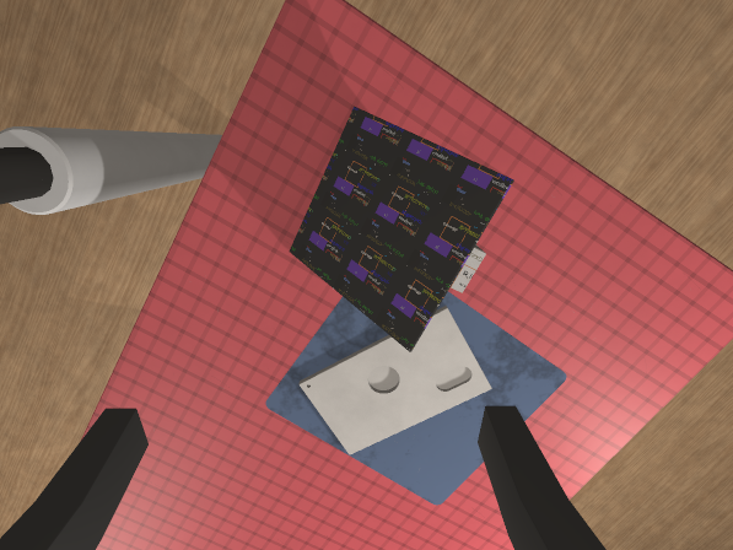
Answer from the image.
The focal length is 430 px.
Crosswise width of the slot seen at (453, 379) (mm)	25
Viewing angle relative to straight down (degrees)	17
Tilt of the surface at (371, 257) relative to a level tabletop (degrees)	42
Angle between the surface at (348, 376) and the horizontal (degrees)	0
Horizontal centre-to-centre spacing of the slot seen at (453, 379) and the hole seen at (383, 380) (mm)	87
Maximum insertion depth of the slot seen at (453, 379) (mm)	5
